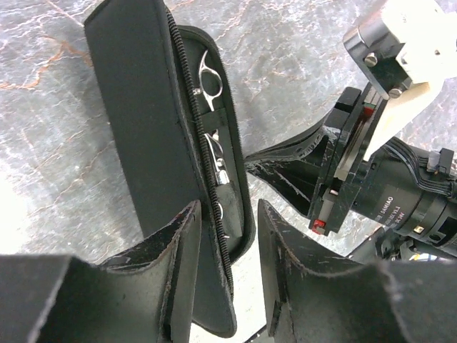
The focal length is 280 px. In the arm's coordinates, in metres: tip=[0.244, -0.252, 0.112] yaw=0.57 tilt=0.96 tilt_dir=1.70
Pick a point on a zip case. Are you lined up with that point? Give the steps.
Zip case: pixel (178, 144)
Going straight down, the gripper lands at: (219, 204)
Gap right in the picture ≈ -0.021 m
Gap up in the picture ≈ 0.034 m
Picture right, in the arm's axes = (cos(yaw), sin(yaw)) = (cos(0.57), sin(0.57)) = (0.842, 0.540)
Picture up, in the arm's axes = (-sin(yaw), cos(yaw)) = (-0.540, 0.842)
Move = gap right × picture right + gap up × picture up = -0.021 × (0.842, 0.540) + 0.034 × (-0.540, 0.842) = (-0.036, 0.017) m
Goal = tip + move = (0.244, -0.252) + (-0.036, 0.017) = (0.208, -0.235) m
Length of the move = √((-0.036)² + 0.017²) = 0.040 m
Lined up (within 0.02 m)? 0.040 ≥ 0.02, so no
